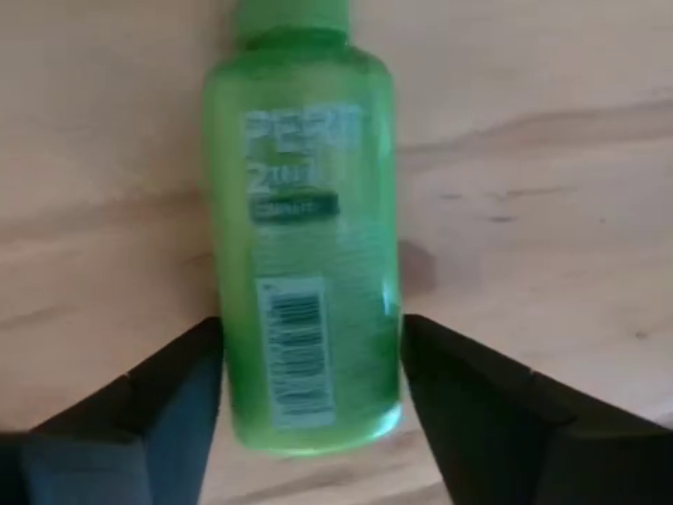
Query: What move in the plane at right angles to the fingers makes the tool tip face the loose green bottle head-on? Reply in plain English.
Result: Move 0.5 cm to the left and 2.9 cm up to align with the loose green bottle.
